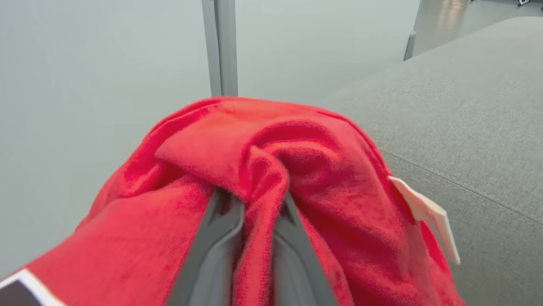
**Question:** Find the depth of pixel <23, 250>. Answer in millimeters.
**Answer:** 525 millimeters

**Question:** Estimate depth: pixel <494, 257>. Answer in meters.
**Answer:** 0.348 meters

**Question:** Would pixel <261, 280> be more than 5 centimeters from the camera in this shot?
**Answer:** yes

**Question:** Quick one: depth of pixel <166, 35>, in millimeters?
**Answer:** 586 millimeters

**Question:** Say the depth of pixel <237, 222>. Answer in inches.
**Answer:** 3.2 inches

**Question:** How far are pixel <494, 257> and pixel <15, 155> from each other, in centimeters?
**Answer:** 63.9 centimeters

